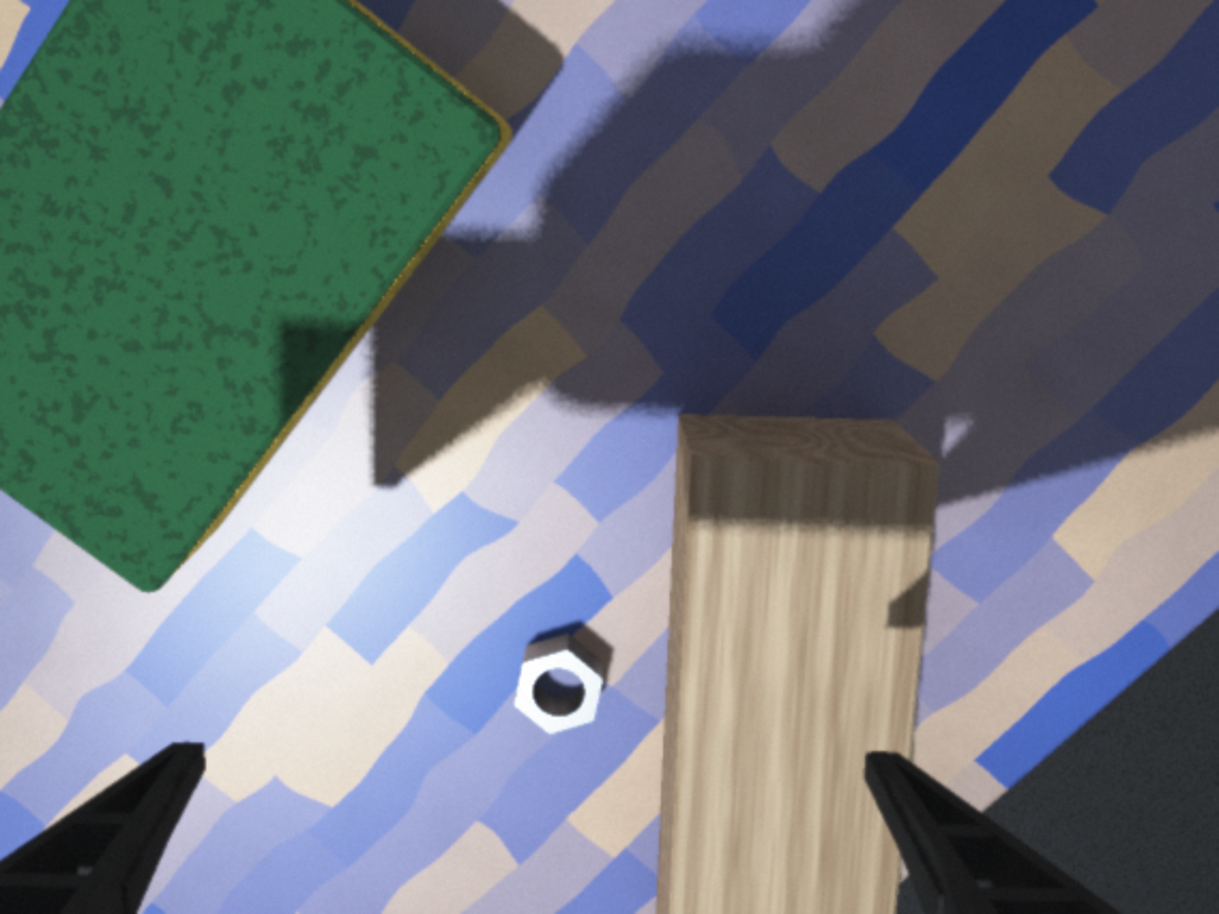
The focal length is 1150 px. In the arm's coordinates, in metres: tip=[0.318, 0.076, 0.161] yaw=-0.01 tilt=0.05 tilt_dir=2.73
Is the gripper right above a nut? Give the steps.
Nut: pixel (552, 706)
Spot straight below the gripper: (550, 593)
Gap right in the picture ≈ 0.001 m
Gap up in the picture ≈ -0.023 m
Picture right, in the arm's axes = (cos(yaw), sin(yaw)) = (cos(-0.01), sin(-0.01)) = (1.000, -0.010)
Picture up, in the arm's axes = (-sin(yaw), cos(yaw)) = (0.010, 1.000)
Move = gap right × picture right + gap up × picture up = 0.001 × (1.000, -0.010) + (-0.023) × (0.010, 1.000) = (0.001, -0.023) m
New position = tip + move = (0.318, 0.076) + (0.001, -0.023) = (0.319, 0.053) m
Length of the move = √(0.001² + (-0.023)²) = 0.023 m
Lined up (within 0.02 m)? 0.023 ≥ 0.02, so no
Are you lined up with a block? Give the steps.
Block: pixel (790, 659)
Spot straight below the gripper: (550, 593)
Gap right in the picture ≈ 0.043 m
Gap up in the picture ≈ 0.001 m
Picture right, in the arm's axes = (cos(yaw), sin(yaw)) = (cos(-0.01), sin(-0.01)) = (1.000, -0.010)
Picture up, in the arm's axes = (-sin(yaw), cos(yaw)) = (0.010, 1.000)
Move = gap right × picture right + gap up × picture up = 0.043 × (1.000, -0.010) + 0.001 × (0.010, 1.000) = (0.043, 0.001) m
New position = tip + move = (0.318, 0.076) + (0.043, 0.001) = (0.361, 0.077) m
Length of the move = √(0.043² + 0.001²) = 0.043 m
Lined up (within 0.02 m)? 0.043 ≥ 0.02, so no
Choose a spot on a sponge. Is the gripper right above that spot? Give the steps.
Sponge: pixel (172, 234)
Spot straight below the gripper: (550, 593)
Gap right in the picture ≈ -0.062 m
Gap up in the picture ≈ 0.074 m
Picture right, in the arm's axes = (cos(yaw), sin(yaw)) = (cos(-0.01), sin(-0.01)) = (1.000, -0.010)
Picture up, in the arm's axes = (-sin(yaw), cos(yaw)) = (0.010, 1.000)
Move = gap right × picture right + gap up × picture up = -0.062 × (1.000, -0.010) + 0.074 × (0.010, 1.000) = (-0.061, 0.075) m
New position = tip + move = (0.318, 0.076) + (-0.061, 0.075) = (0.257, 0.151) m
Length of the move = √((-0.061)² + 0.075²) = 0.097 m
Lined up (within 0.02 m)? 0.097 ≥ 0.02, so no
